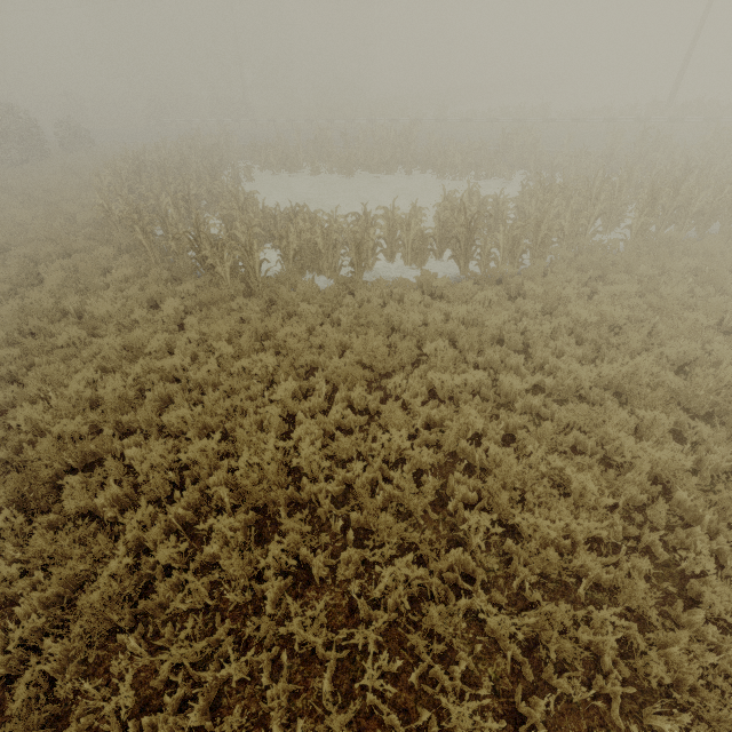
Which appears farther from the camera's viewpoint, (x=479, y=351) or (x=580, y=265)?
(x=580, y=265)

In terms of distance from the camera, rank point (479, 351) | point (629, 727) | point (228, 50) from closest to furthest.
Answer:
point (629, 727), point (479, 351), point (228, 50)

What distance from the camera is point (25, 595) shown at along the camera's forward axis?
13.5ft

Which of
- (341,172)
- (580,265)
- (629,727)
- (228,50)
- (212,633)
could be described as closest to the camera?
(629,727)

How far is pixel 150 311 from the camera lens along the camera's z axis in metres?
9.59

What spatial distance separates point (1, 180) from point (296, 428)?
29604 millimetres

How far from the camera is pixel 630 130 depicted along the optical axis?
1056 inches

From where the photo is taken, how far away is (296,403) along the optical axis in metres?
6.79

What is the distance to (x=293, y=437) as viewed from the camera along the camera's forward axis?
602 cm

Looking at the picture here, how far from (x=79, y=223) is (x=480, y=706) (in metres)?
19.9

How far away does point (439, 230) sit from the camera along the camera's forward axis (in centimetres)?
1117

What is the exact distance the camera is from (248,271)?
379 inches

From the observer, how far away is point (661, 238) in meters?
11.2

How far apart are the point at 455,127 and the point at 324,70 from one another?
105 ft

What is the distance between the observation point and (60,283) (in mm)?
10484

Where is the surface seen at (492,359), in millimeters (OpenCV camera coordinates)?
(2580, -128, 7473)

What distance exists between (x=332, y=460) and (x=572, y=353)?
526 cm

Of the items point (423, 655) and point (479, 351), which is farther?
point (479, 351)

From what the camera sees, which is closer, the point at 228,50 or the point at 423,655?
the point at 423,655
